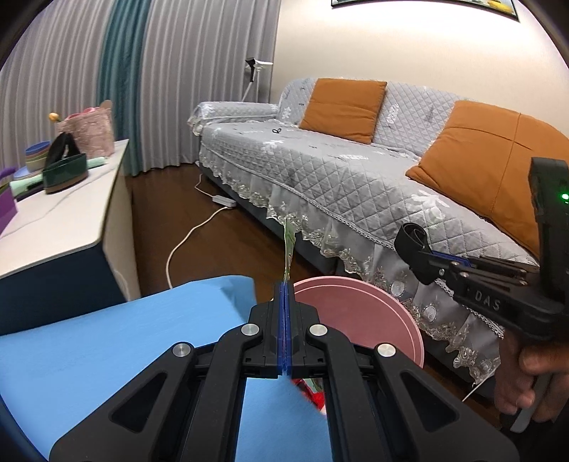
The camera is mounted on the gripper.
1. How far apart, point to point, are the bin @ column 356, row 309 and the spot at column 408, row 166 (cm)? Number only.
54.4
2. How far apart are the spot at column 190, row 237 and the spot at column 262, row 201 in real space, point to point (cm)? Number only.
35.6
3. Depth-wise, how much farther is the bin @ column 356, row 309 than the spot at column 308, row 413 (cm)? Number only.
22.6
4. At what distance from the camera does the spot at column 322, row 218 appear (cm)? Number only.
62.5
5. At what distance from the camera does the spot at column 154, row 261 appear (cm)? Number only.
73.8
